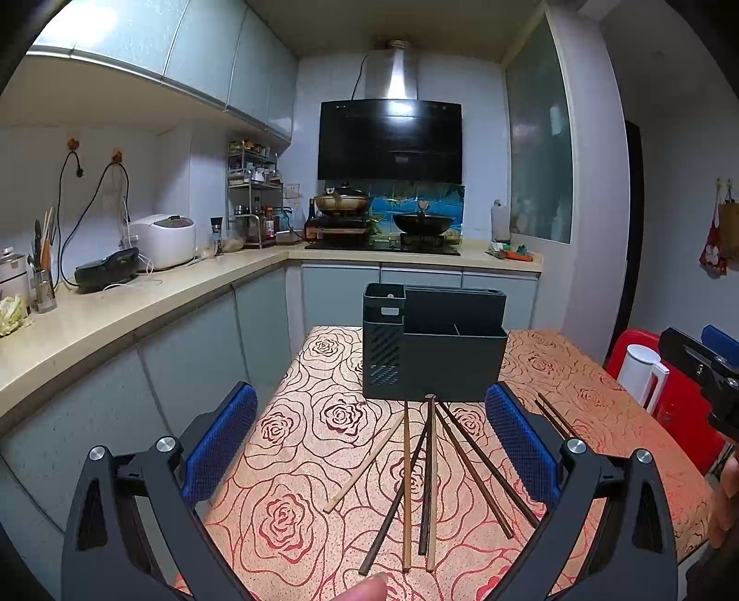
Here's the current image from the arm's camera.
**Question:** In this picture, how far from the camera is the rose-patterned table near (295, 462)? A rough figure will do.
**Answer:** 29 cm

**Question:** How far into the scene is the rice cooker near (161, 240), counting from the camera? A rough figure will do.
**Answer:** 83 cm

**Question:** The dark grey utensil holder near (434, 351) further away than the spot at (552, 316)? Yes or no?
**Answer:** No

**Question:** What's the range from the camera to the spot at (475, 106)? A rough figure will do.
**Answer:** 141 cm

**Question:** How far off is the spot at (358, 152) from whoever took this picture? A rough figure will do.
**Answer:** 150 cm

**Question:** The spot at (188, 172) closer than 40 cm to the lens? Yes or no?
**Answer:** No

